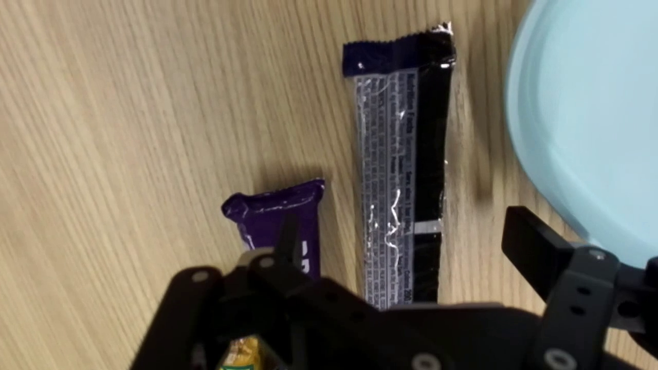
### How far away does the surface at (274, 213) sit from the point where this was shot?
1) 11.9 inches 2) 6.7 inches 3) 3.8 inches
2) 6.7 inches

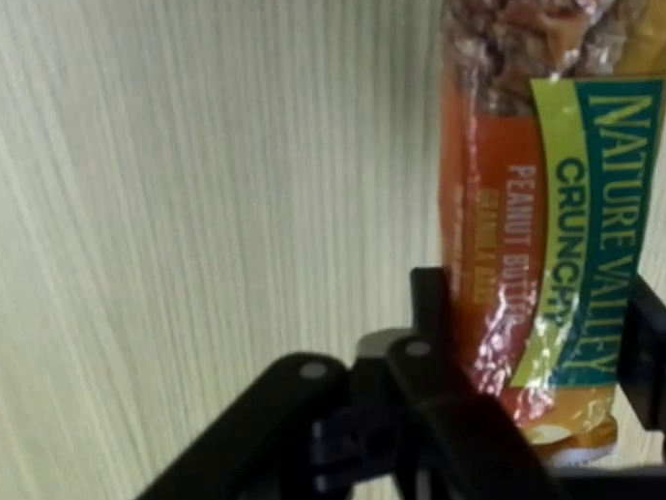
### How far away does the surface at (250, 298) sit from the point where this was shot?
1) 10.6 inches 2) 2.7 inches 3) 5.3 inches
1) 10.6 inches

